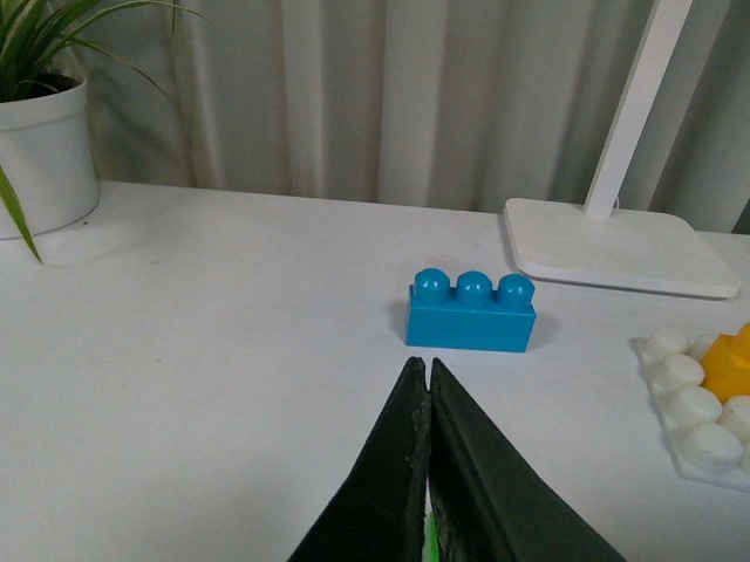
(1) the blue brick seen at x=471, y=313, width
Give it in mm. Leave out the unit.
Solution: 63
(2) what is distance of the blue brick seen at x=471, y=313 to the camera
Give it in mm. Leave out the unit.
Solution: 350
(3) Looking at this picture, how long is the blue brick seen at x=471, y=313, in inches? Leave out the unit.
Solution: 3.8
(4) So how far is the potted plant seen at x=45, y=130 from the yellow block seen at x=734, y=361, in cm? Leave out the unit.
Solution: 60.3
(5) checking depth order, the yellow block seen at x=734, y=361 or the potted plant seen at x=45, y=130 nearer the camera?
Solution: yellow block
